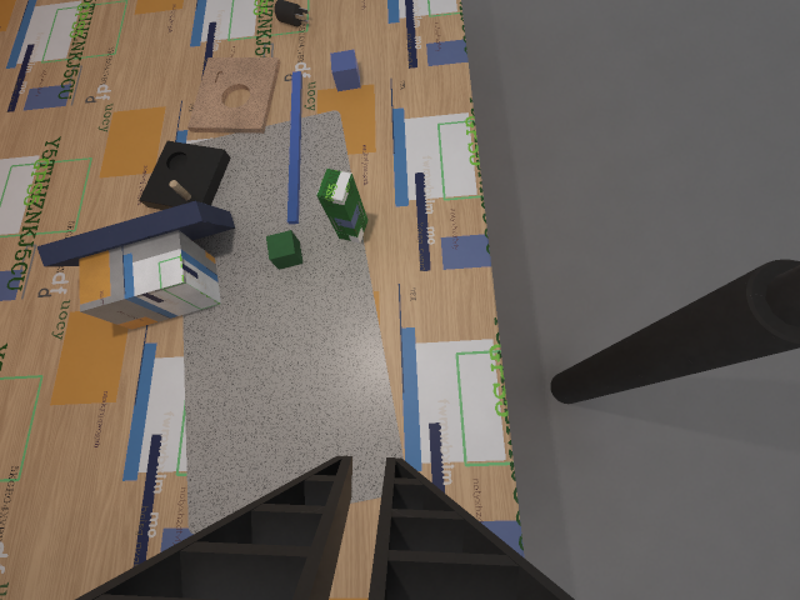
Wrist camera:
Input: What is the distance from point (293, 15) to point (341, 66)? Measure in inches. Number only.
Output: 5.5
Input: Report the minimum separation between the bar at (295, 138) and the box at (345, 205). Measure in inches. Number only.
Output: 2.2
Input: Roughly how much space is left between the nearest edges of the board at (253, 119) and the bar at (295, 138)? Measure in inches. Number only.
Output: 1.0
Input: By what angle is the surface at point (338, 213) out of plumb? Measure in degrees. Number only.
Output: 0
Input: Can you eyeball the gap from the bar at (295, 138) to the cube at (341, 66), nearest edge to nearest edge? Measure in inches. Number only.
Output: 1.9
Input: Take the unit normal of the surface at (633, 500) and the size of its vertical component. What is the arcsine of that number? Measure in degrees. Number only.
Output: 90
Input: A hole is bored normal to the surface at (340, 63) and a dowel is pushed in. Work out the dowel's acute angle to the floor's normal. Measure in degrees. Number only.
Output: 0
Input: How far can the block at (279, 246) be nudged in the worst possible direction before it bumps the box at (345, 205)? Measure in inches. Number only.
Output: 1.9
